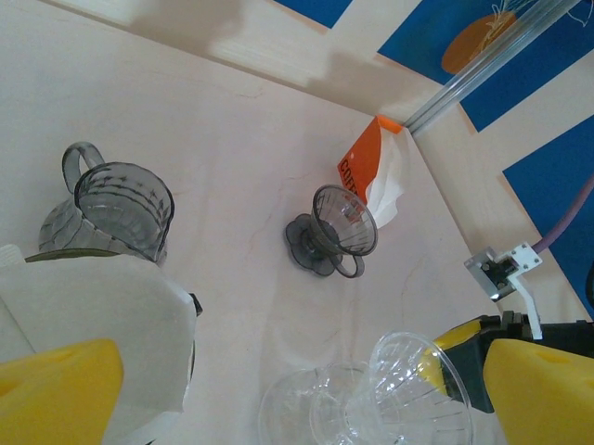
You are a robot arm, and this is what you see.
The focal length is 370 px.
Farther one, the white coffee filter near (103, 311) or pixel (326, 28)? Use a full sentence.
Of the white coffee filter near (103, 311) and pixel (326, 28), the one farther from the camera is pixel (326, 28).
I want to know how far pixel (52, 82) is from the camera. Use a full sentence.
The distance from the camera to pixel (52, 82) is 41.8 cm.
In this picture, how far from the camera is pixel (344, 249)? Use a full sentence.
In this image, the depth of pixel (344, 249) is roughly 44.7 cm.
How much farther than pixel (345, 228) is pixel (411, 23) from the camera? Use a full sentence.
Pixel (411, 23) is farther from the camera than pixel (345, 228) by 17.1 cm.
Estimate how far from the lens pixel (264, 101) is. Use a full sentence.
Along the camera's viewing axis, pixel (264, 101) is 63.7 cm out.
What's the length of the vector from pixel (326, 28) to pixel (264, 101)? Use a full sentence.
The Euclidean distance from pixel (326, 28) to pixel (264, 101) measures 17.2 cm.
